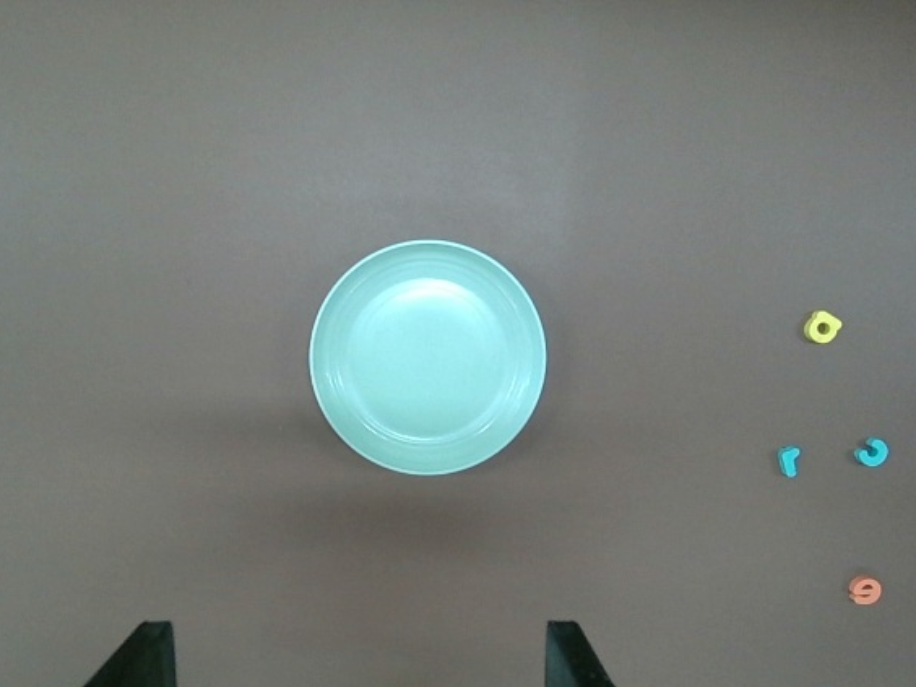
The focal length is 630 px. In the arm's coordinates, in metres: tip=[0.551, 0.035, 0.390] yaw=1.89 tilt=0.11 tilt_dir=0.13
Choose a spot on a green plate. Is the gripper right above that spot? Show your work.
Green plate: at (426, 341)
Spot straight below the gripper: (398, 381)
Error right in the picture ≈ 0.024 m
Error up in the picture ≈ 0.034 m
Picture right, in the arm's axes = (cos(yaw), sin(yaw)) = (cos(1.89), sin(1.89)) = (-0.314, 0.949)
Picture up, in the arm's axes = (-sin(yaw), cos(yaw)) = (-0.949, -0.314)
Move = error right · picture right + error up · picture up = 0.024 · (-0.314, 0.949) + 0.034 · (-0.949, -0.314) = (-0.040, 0.012) m
New position = tip + move = (0.551, 0.035) + (-0.040, 0.012) = (0.511, 0.047) m
Length of the move = √((-0.040)² + 0.012²) = 0.042 m
Lined up (within 0.02 m)? 0.042 ≥ 0.02, so no
